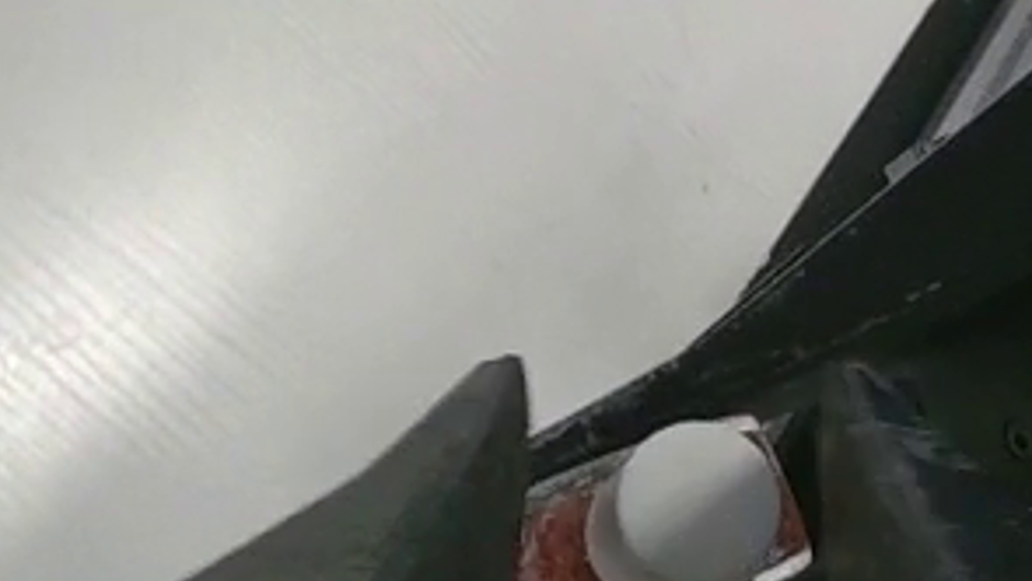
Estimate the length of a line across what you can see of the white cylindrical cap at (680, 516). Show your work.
True size ≈ 1.9 cm
Endpoints: (589, 516), (778, 516)
Size in pixels = 778 - 589 = 189 px
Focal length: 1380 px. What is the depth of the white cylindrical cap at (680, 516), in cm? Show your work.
Depth = focal length * true size / size in pixels = 1380 * 1.9 / 189 = 13.9 cm
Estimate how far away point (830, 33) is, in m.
0.624
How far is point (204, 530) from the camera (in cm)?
43.3
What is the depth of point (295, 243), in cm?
46.7
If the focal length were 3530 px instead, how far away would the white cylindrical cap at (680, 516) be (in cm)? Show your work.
Depth = focal length * true size / size in pixels = 3530 * 1.9 / 189 = 35.5 cm
